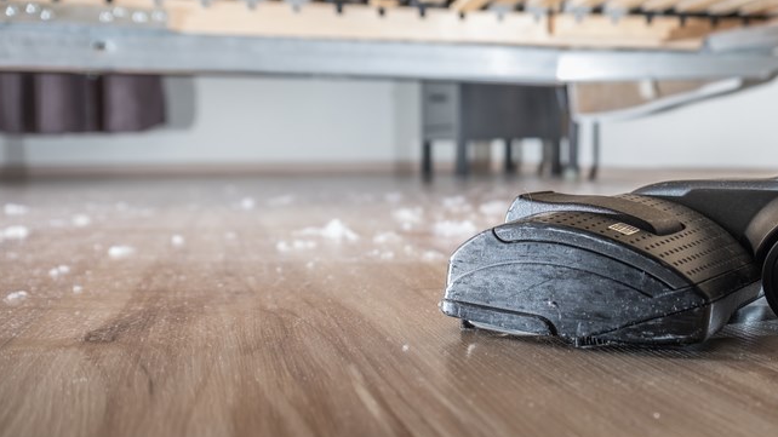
As the crow flies, the spot at [562, 257] to the black plastic housing at [601, 272] is two centimetres.
Taking depth into account, the spot at [564, 294] and the spot at [536, 251] are two centimetres apart.
Relative to the camera, the spot at [536, 251] sits at a depth of fifty-seven centimetres.
Looking through the camera, the black plastic housing is about fifty-five centimetres away.
In this image, the depth of the spot at [535, 322] is roughly fifty-six centimetres.
